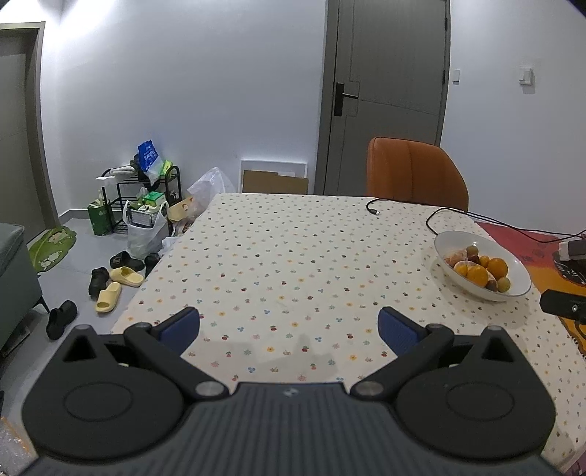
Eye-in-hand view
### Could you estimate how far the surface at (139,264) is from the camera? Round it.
1.6 meters

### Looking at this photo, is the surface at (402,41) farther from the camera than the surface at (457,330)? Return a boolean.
True

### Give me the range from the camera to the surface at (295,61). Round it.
1.5 meters

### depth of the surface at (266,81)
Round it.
1.5 meters

